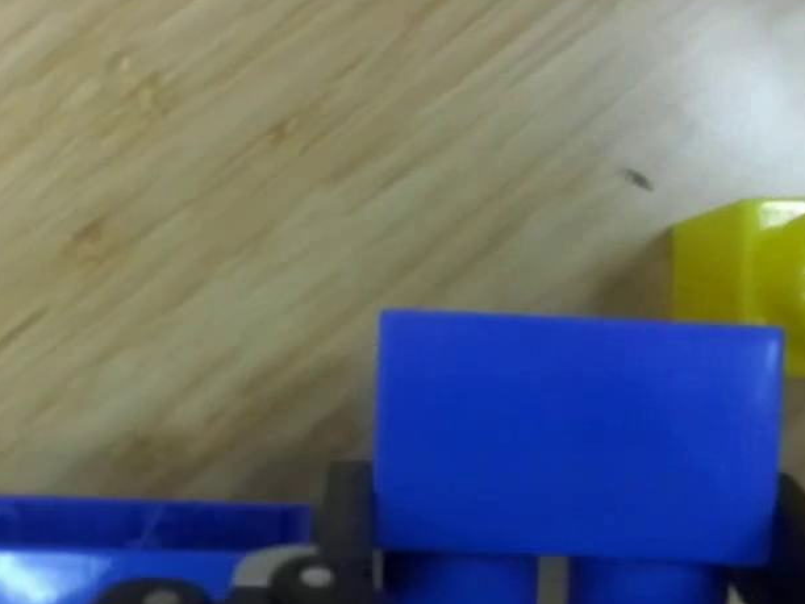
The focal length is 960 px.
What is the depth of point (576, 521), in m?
0.150
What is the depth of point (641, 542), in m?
0.150
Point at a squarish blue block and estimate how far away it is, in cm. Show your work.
Position in the image: (578, 433)
Edges: (375, 488), (772, 506)
Size in pixels = √((772 - 375)² + (506 - 488)²) = 397 px
Physical size ≈ 6.2 cm
Distance = focal length × physical size / size in pixels = 960 × 6.2 / 397 = 15.0 cm
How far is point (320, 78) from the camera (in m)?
0.199
